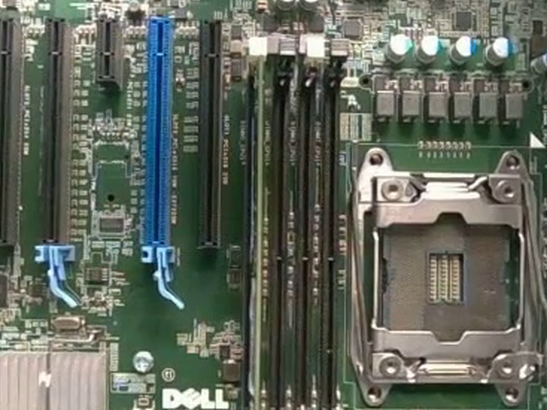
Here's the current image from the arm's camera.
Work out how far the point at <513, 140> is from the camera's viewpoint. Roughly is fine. 25 cm
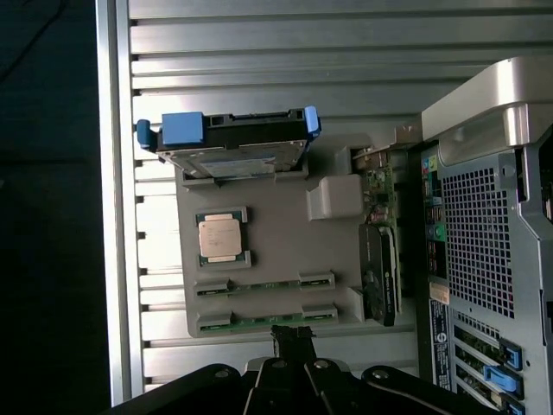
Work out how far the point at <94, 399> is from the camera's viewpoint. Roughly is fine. 120 cm
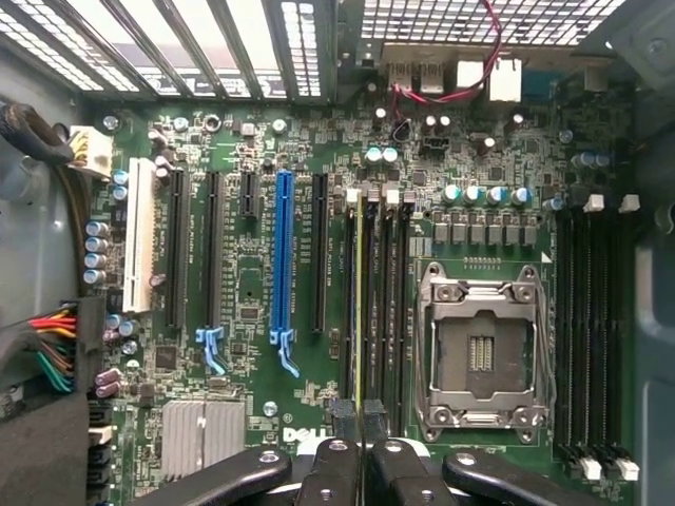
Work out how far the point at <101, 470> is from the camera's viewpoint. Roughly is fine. 23 cm
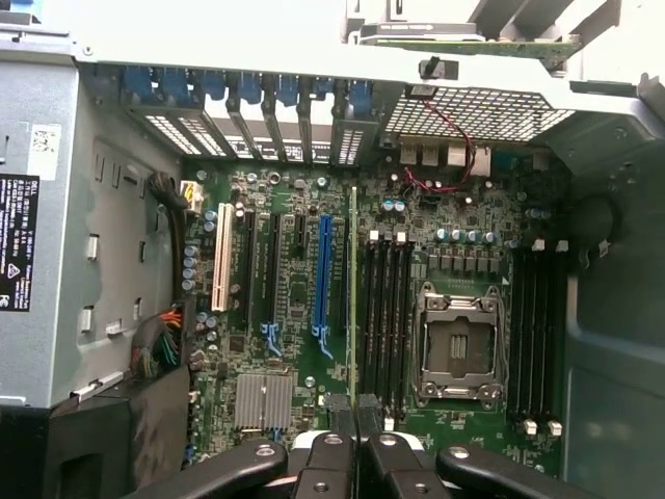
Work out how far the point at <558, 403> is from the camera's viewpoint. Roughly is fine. 34 cm
